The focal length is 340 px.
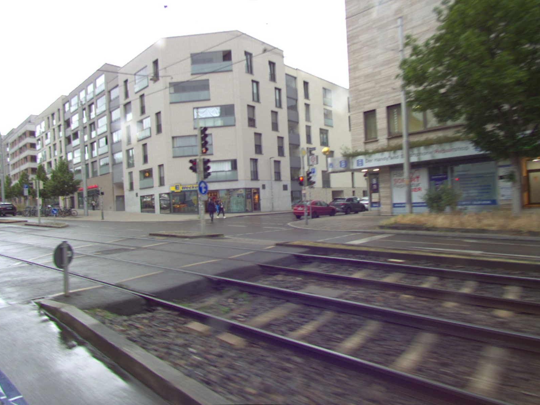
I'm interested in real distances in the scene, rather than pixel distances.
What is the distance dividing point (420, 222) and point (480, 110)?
465 cm

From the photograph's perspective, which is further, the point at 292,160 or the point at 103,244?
the point at 292,160

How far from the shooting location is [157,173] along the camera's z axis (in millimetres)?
37571

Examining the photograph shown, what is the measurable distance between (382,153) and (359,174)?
1393 inches

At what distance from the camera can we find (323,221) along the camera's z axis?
18.0 metres

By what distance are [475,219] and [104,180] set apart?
154ft

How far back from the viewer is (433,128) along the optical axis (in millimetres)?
19179

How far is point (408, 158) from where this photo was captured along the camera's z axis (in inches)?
795

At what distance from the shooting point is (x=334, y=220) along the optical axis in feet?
58.9

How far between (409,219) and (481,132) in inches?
172

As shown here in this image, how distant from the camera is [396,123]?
20769mm

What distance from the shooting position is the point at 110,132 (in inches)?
1815

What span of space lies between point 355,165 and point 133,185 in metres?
29.6

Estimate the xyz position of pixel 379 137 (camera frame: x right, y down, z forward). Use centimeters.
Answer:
(676, -388, 2114)

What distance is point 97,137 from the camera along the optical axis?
1922 inches

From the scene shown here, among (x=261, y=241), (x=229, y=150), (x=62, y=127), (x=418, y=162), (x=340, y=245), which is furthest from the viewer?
(x=62, y=127)

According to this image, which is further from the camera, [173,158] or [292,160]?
[292,160]

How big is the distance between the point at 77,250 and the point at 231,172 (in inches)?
1053

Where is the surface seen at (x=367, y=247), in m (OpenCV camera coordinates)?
(2.44, 1.09, 8.60)

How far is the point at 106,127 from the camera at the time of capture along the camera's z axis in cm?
4623

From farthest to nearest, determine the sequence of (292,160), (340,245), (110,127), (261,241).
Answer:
(110,127) > (292,160) > (261,241) > (340,245)

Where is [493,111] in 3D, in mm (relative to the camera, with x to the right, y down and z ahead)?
(8206, -3254, 12771)

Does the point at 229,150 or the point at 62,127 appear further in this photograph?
the point at 62,127
